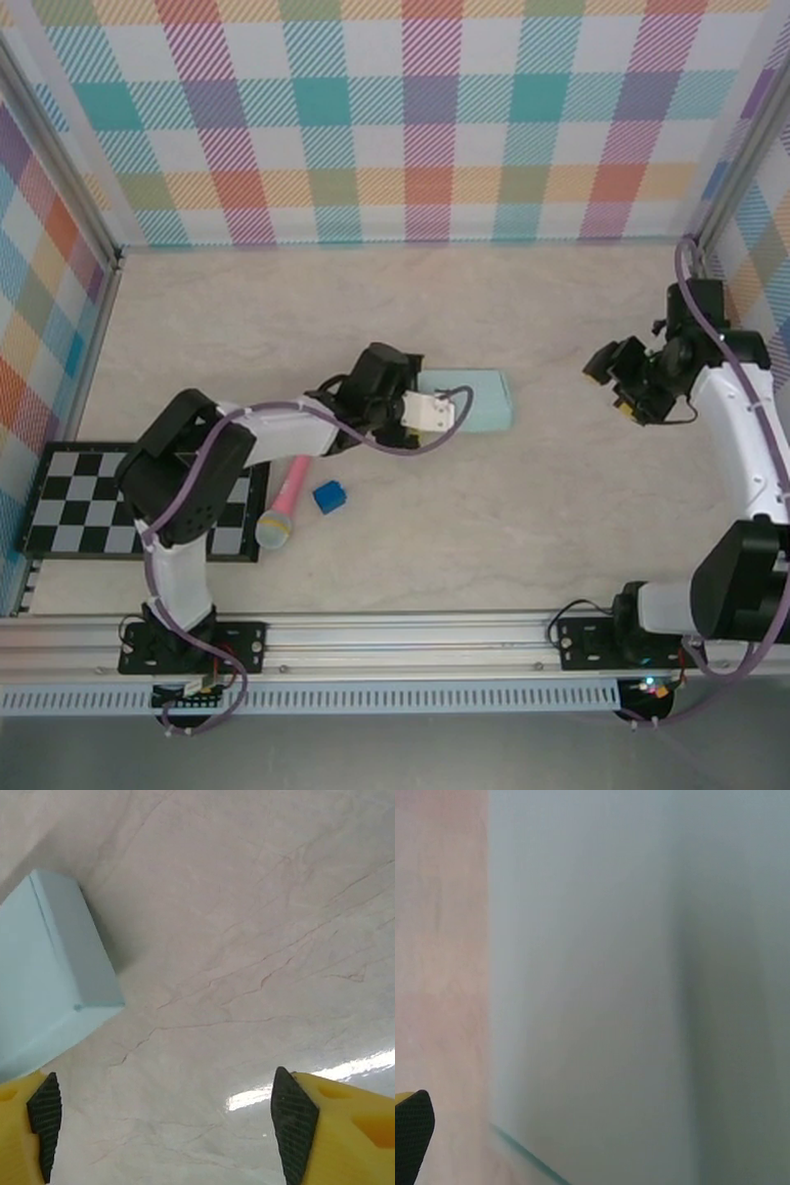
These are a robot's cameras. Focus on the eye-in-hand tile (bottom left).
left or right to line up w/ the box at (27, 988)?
left
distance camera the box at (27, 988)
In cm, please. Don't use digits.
twenty-seven centimetres
